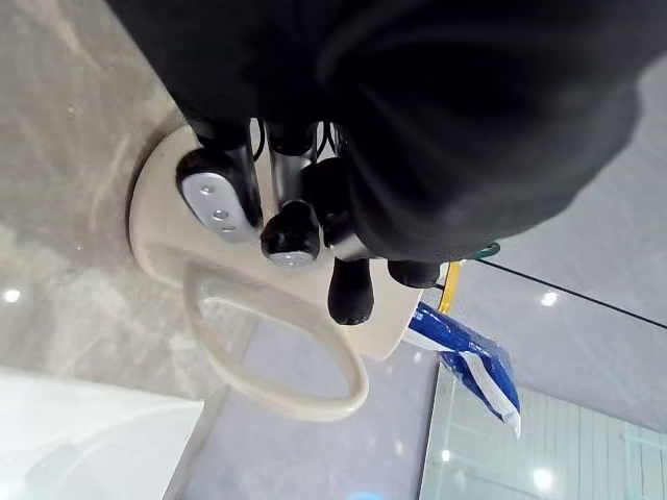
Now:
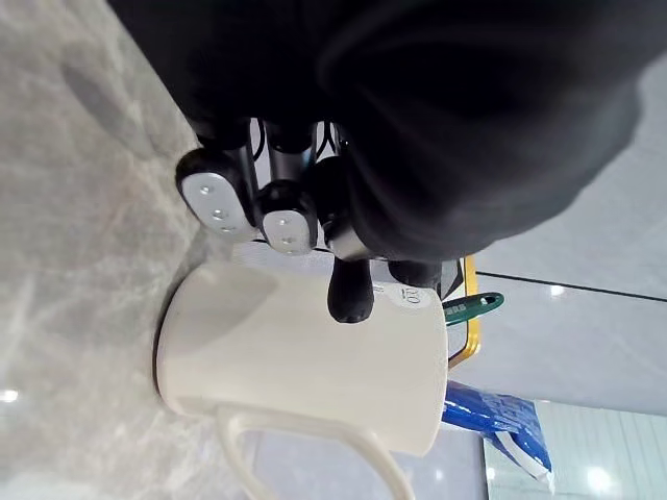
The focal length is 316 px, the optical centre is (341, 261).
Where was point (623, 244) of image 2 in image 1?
[612, 258]
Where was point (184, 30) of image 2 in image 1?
on the gripper
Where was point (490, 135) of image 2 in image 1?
on the gripper
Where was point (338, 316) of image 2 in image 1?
on the gripper
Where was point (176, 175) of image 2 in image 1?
on the gripper
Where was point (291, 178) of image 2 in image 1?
on the gripper
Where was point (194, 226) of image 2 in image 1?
hidden
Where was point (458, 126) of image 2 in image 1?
on the gripper
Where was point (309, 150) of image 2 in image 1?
on the gripper
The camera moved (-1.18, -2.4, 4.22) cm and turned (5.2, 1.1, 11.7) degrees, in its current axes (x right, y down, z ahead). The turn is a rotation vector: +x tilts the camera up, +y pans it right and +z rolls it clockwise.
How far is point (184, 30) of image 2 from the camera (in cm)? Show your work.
Same point in image 1: it moves with the camera, so can't triangulate
Depth by eye ≈ 6.1 cm
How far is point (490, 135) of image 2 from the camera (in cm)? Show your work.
Same point in image 1: it moves with the camera, so can't triangulate
Depth by eye ≈ 5.6 cm
